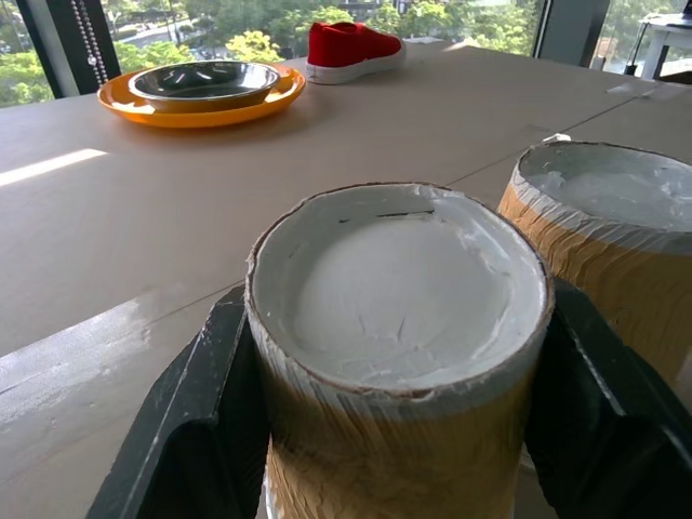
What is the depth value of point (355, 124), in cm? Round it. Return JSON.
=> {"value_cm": 40}
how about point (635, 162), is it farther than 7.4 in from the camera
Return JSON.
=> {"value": false}
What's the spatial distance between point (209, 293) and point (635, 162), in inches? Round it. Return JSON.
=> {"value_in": 7}
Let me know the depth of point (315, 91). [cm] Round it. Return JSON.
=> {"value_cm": 49}
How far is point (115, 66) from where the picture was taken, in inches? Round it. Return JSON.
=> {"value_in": 26}
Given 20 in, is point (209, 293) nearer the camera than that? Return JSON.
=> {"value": true}
